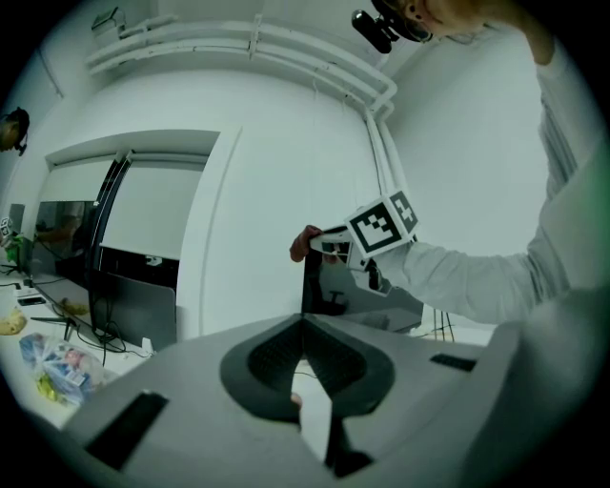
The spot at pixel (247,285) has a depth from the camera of 54.5 centimeters.
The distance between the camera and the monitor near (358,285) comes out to 24.5 centimeters.
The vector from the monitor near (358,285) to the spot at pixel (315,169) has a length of 73.2 centimeters.
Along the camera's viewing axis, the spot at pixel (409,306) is 51.1 centimeters out.
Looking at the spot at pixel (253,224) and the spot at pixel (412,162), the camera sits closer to the spot at pixel (253,224).
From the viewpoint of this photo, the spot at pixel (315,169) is 77.2 centimeters away.
